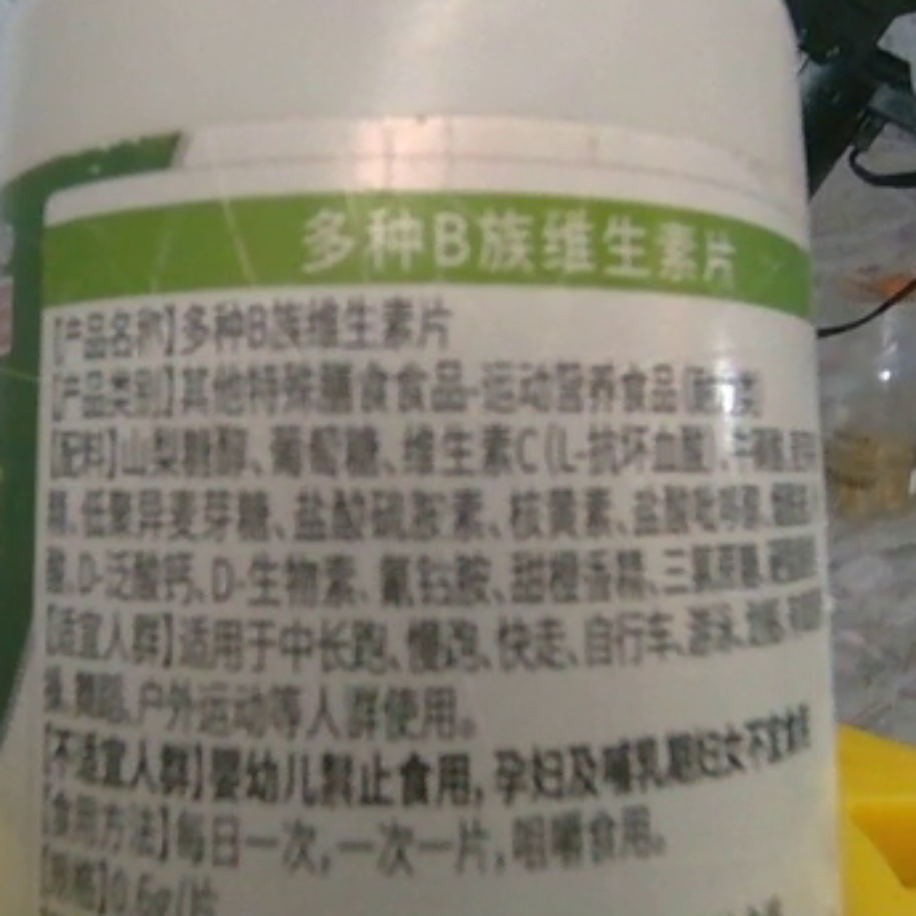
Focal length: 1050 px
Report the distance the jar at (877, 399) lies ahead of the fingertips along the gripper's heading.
27.9 cm.
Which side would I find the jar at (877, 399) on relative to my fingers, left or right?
Right.
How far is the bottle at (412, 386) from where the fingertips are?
6.0 cm.
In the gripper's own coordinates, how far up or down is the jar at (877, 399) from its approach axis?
11.0 cm down.
